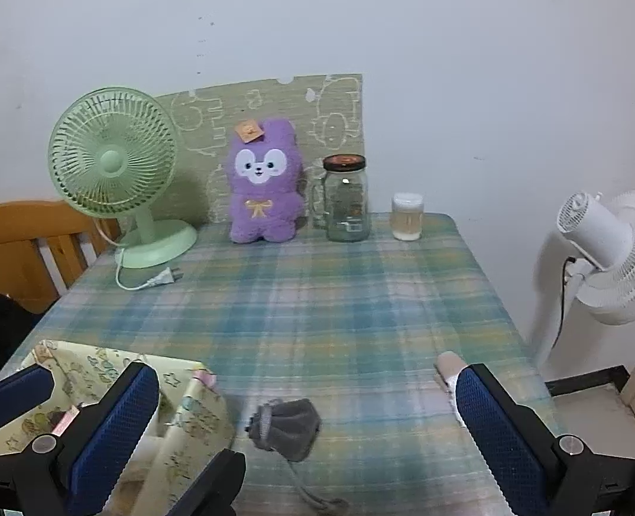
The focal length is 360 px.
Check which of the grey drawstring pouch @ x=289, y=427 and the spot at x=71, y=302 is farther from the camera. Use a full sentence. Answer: From the camera's viewpoint, the farther of the grey drawstring pouch @ x=289, y=427 and the spot at x=71, y=302 is the spot at x=71, y=302.
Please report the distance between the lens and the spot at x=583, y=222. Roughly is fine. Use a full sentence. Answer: Along the camera's viewing axis, the spot at x=583, y=222 is 52 cm out.
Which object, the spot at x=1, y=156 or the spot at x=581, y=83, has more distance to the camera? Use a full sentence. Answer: Of the pair the spot at x=1, y=156 and the spot at x=581, y=83, the one farther out is the spot at x=1, y=156.
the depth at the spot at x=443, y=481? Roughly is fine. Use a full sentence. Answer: As far as I can tell, the spot at x=443, y=481 is 25 cm from the camera.
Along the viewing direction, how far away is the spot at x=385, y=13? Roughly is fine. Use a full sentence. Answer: The spot at x=385, y=13 has a depth from the camera of 53 cm.
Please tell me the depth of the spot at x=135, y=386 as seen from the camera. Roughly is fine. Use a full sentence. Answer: From where the picture was taken, the spot at x=135, y=386 is about 9 cm away.
